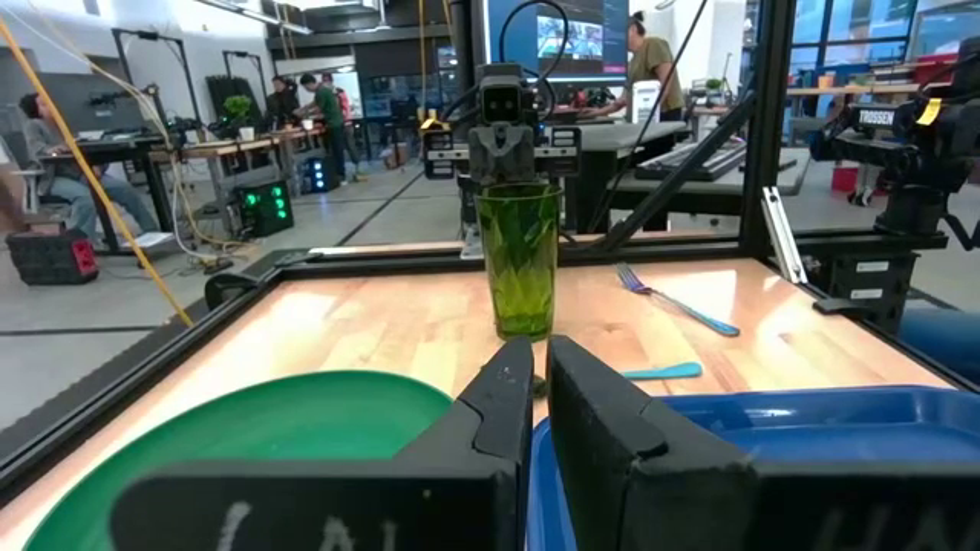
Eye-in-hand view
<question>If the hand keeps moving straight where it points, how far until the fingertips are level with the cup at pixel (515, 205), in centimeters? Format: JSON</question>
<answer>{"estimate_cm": 38.0}</answer>
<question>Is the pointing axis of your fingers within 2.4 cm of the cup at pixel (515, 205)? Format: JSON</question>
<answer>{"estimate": false}</answer>
